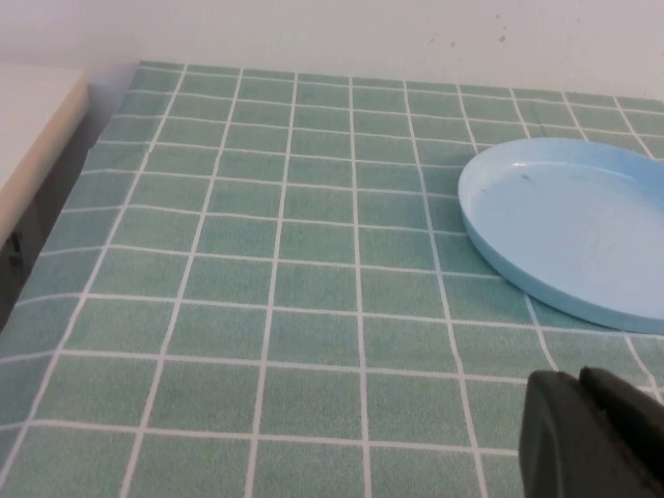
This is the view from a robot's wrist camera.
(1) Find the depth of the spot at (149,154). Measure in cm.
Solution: Approximately 44.6 centimeters.
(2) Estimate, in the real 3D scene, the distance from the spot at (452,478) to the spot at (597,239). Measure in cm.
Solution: Approximately 21.2 centimeters.
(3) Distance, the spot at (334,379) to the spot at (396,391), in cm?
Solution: Approximately 3.0 centimeters.
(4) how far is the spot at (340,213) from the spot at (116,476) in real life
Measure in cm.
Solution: Approximately 21.5 centimeters.
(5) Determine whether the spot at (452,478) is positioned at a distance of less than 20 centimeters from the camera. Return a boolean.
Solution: False
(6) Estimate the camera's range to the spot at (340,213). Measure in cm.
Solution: Approximately 41.0 centimeters.
